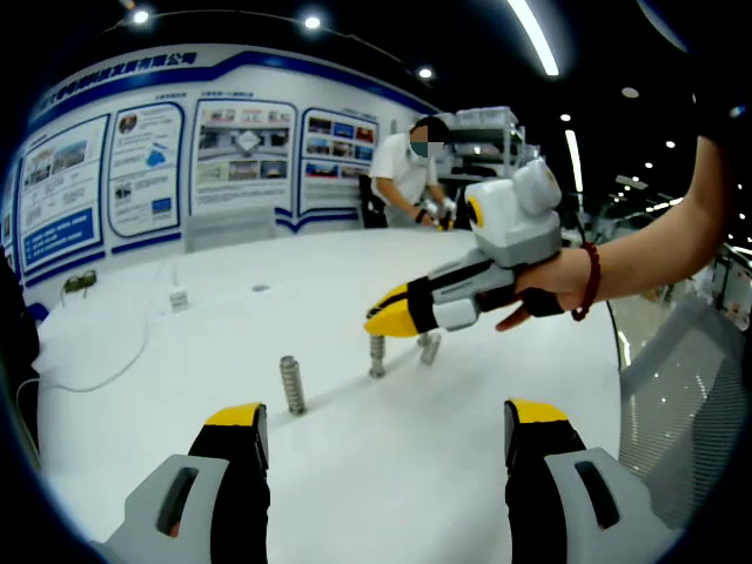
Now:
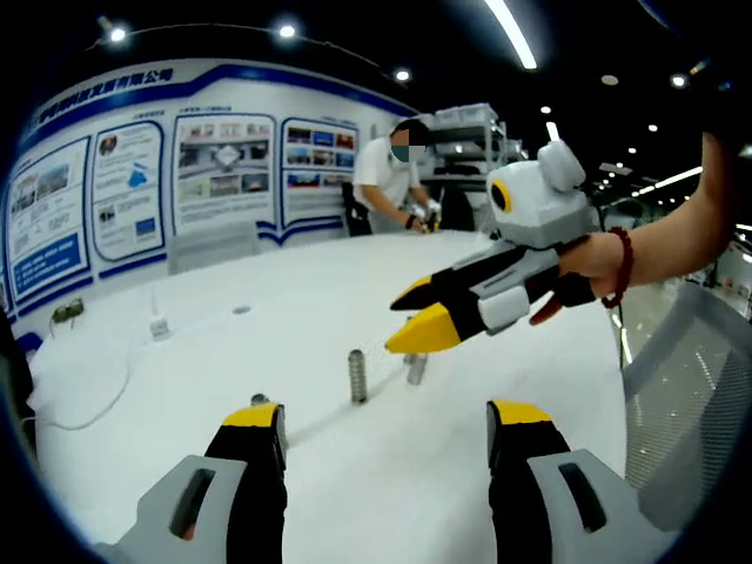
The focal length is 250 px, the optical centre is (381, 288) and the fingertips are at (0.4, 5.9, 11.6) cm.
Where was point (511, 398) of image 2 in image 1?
[528, 397]
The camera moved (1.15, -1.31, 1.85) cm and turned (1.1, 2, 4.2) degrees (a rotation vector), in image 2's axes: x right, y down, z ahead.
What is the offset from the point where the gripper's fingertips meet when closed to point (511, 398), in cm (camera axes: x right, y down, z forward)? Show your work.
Match in image 1: (528, 397)
Lens distortion: too large to triangulate
Depth ≈ 21.4 cm
Right of the camera ≈ 13.4 cm
Down from the camera ≈ 11.4 cm
From the fingertips = (right, down, depth) - fingertips = (13.4, 11.4, 21.4) - (0.4, 5.9, 11.6) = (13.0, 5.5, 9.8) cm
If I closed now, would that point be between the fingertips? no
